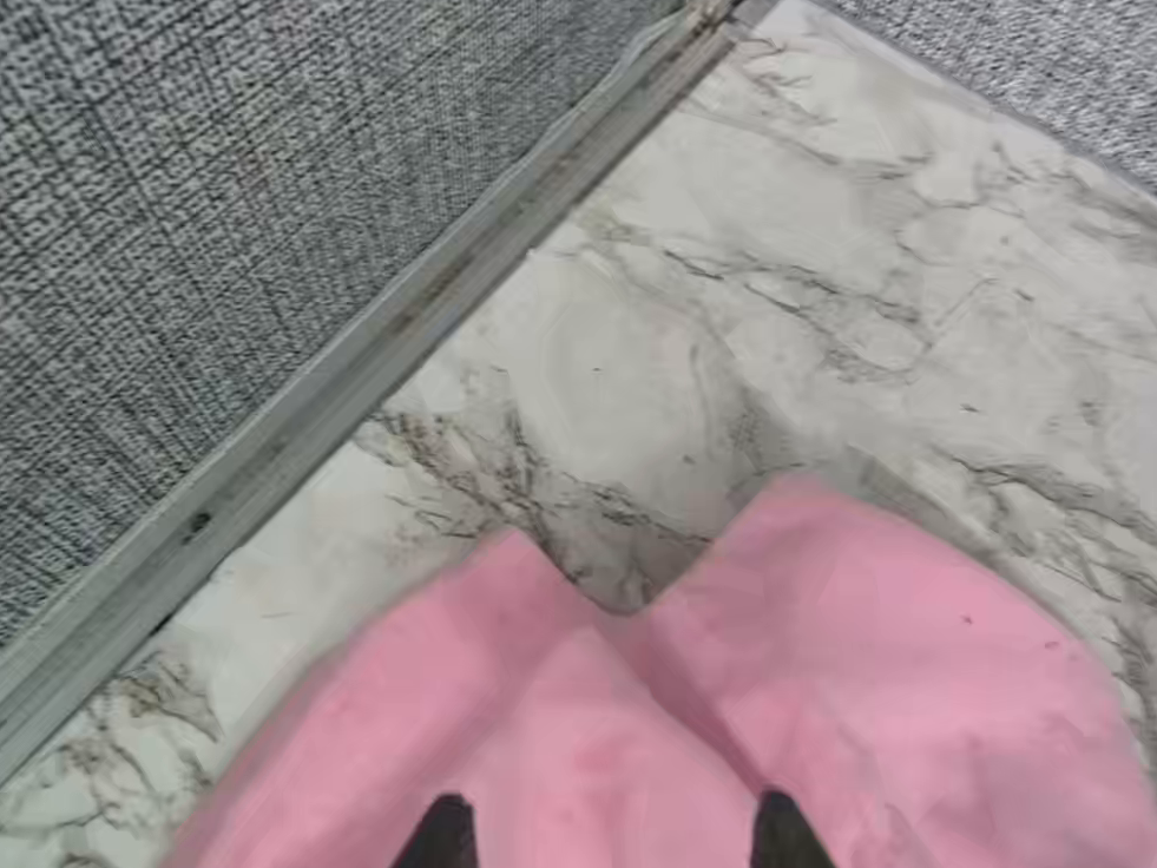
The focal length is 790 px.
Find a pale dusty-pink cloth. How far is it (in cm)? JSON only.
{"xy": [845, 670], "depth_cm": 25.5}
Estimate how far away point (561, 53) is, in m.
0.445
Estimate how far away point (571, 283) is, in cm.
37.1
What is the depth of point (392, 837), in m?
0.242
